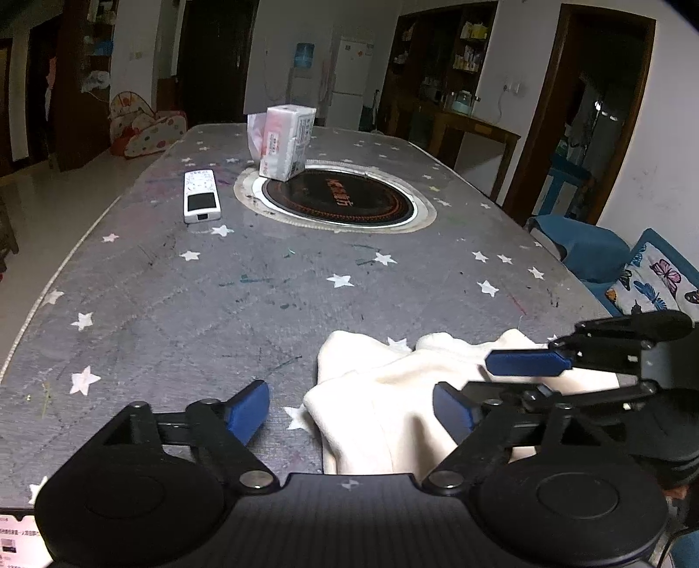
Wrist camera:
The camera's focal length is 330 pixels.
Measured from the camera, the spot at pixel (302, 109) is 1.5 feet away.
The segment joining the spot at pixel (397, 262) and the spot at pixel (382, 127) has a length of 13.8 feet.
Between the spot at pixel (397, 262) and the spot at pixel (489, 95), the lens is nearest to the spot at pixel (397, 262).
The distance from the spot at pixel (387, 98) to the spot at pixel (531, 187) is 9.0 feet.
